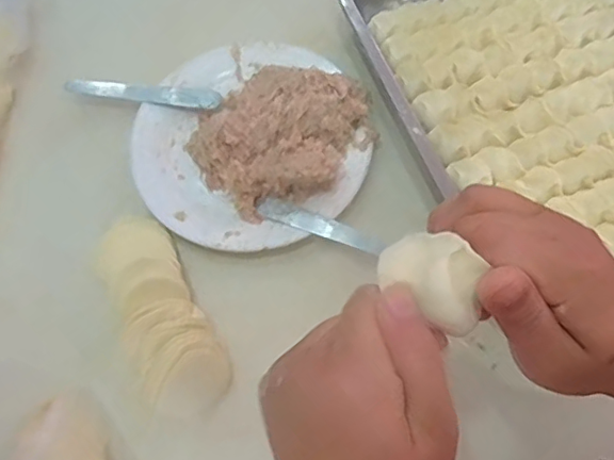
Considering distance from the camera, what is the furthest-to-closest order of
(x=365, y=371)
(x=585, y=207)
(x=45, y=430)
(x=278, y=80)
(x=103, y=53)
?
(x=103, y=53) > (x=278, y=80) > (x=585, y=207) > (x=45, y=430) > (x=365, y=371)

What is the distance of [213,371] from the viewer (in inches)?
18.61

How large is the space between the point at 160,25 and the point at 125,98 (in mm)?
114

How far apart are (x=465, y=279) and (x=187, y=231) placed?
1.134 ft

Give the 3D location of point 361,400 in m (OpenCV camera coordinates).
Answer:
(0.020, 0.061, 0.213)

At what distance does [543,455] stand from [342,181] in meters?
0.278

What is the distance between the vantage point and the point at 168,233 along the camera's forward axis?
1.756ft

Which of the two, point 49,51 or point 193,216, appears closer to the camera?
point 193,216

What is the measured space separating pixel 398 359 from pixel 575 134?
0.413m

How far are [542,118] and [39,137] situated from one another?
18.89 inches

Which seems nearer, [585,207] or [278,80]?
[585,207]

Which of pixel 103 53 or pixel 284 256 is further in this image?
pixel 103 53

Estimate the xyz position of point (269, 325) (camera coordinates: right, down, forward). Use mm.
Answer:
(-32, 81, 503)

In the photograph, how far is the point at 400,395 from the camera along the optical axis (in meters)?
0.217

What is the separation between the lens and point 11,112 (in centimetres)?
60.8

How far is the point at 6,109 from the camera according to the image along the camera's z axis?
60.8 cm

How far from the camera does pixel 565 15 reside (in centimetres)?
59.9

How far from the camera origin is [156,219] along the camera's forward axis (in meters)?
0.540

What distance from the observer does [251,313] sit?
0.509 metres

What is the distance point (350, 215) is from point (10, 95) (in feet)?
1.239

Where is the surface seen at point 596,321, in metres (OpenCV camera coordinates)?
(0.113, 0.036, 0.232)

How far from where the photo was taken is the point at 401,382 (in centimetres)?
21.9

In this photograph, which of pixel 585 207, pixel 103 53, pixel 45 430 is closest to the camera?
pixel 45 430
